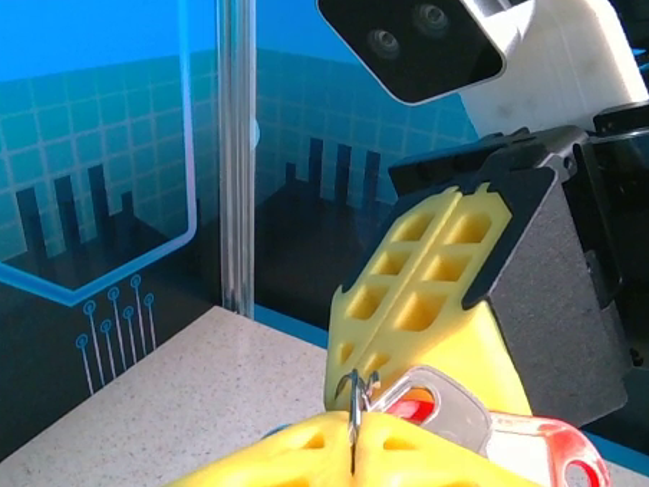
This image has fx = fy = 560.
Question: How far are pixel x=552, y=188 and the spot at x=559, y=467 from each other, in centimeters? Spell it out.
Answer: five centimetres

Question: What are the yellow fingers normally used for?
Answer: Gripping objects

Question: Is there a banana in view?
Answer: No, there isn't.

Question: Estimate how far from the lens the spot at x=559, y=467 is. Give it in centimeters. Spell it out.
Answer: nine centimetres

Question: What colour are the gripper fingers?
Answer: The gripper fingers are yellow.

